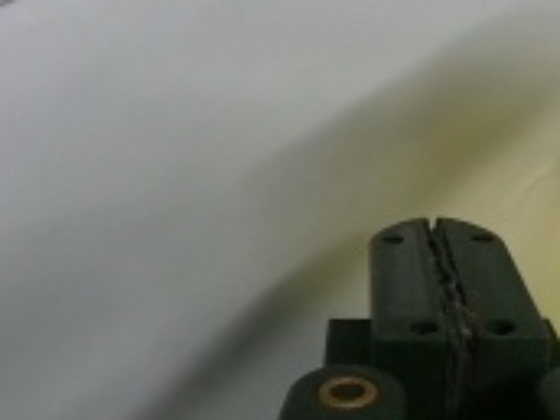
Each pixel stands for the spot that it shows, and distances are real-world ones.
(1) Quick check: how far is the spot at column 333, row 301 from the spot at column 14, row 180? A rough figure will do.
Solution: 6 centimeters
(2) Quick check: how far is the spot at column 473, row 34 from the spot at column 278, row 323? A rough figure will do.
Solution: 9 centimeters
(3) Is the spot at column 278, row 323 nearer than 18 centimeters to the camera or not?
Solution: Yes
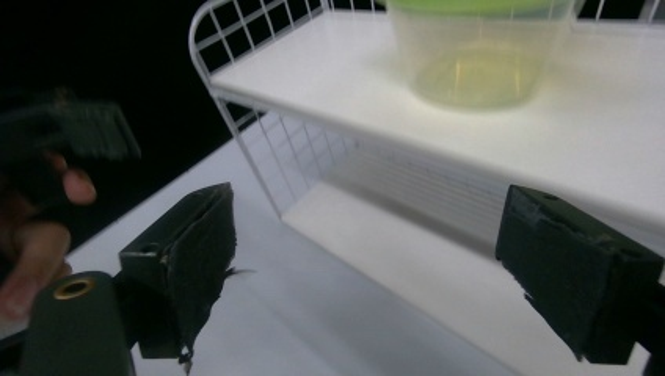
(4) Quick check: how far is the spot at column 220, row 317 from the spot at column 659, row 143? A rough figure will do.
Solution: 36 centimeters
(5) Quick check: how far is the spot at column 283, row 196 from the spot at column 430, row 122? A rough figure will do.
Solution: 31 centimeters
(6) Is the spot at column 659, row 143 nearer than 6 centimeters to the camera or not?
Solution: No
